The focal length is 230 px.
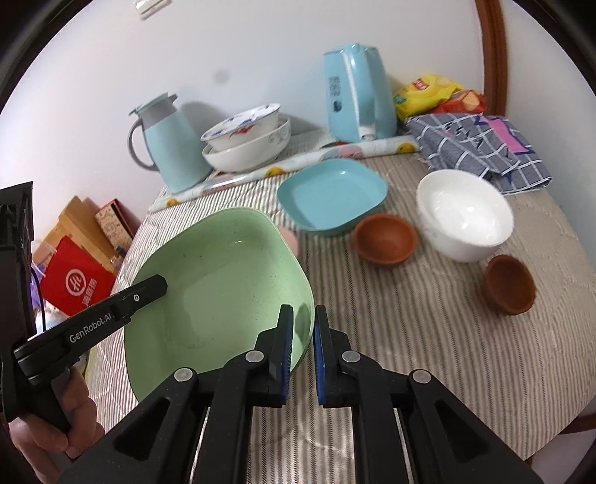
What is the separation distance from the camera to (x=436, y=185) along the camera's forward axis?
238mm

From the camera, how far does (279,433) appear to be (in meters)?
0.165

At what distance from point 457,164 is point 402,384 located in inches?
12.78

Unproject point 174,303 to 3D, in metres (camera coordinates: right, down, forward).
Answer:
(-0.110, 0.043, 0.173)

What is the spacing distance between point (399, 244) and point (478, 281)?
107 millimetres

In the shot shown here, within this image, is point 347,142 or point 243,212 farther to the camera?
point 347,142

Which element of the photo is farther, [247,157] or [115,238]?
[115,238]

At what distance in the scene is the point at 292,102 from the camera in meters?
0.468

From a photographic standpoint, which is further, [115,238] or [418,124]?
[115,238]

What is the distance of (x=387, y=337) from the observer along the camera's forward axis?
20.0cm

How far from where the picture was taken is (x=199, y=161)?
1.539 ft

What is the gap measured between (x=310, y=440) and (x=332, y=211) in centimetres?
27.9

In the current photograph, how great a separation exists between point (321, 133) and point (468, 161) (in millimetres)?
353

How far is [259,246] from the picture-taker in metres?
0.174

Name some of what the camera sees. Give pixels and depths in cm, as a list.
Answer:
- striped bed [428,334]: 18.9 cm
- green plate [219,282]: 17.7 cm
- blue plate [332,195]: 33.3 cm

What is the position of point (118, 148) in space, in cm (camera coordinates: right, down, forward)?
(-57.8, -33.1, 48.8)

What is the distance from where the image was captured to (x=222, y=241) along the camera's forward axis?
18.4cm

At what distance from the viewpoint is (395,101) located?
38.7cm
